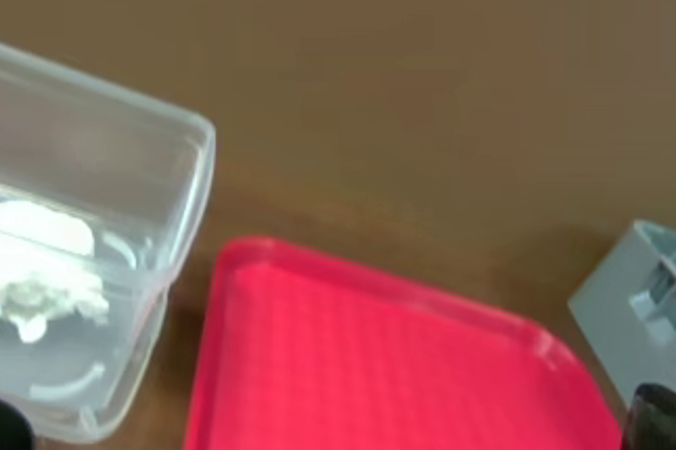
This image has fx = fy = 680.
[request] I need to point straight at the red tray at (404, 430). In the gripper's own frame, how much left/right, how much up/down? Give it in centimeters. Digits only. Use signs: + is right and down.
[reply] (6.3, 24.5)
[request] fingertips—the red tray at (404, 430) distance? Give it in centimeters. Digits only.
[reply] 34.4
